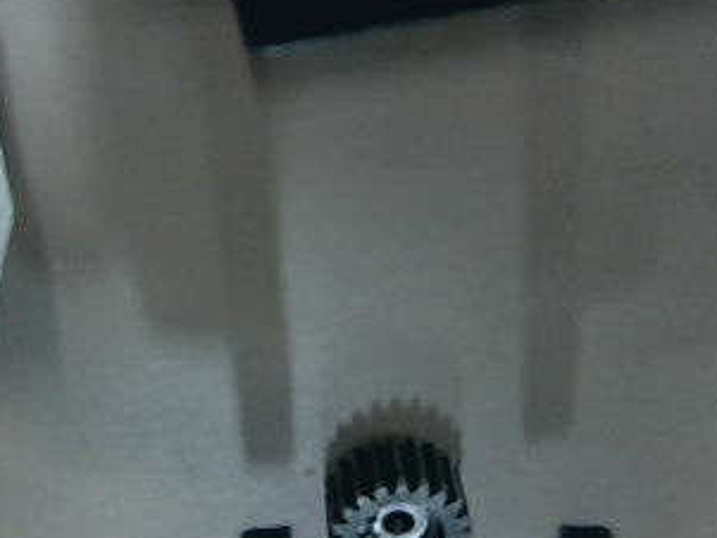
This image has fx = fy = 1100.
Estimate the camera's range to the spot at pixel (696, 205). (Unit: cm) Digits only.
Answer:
15.8
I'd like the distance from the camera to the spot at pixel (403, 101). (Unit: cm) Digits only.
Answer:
14.5
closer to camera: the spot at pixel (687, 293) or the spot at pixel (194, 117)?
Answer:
spot at pixel (194, 117)
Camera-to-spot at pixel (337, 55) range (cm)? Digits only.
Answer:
14.1
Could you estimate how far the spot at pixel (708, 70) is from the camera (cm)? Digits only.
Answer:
14.7
